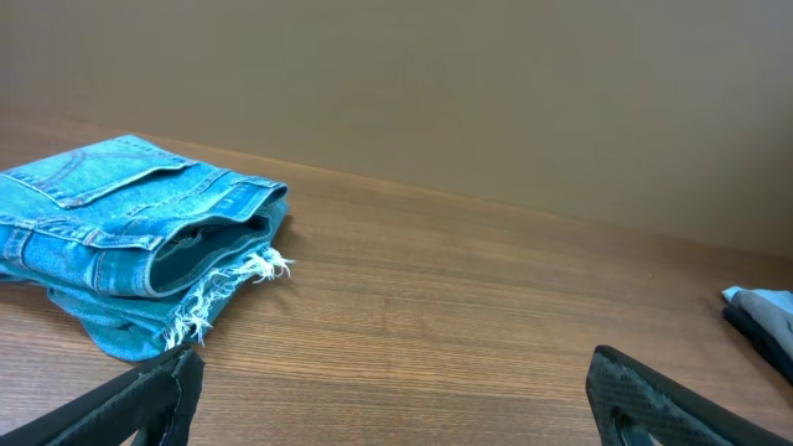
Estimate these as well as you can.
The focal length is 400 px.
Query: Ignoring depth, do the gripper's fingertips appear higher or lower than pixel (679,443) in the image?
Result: higher
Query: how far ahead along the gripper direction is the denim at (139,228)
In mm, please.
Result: 165mm
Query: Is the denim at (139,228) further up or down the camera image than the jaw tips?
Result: up
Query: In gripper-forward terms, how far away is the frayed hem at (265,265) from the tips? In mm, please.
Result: 207mm
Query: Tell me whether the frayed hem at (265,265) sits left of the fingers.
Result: yes
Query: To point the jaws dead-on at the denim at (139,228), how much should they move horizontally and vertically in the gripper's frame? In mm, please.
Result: left by 171mm, then down by 47mm
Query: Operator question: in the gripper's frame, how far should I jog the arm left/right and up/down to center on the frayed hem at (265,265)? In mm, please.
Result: left by 107mm, then down by 102mm
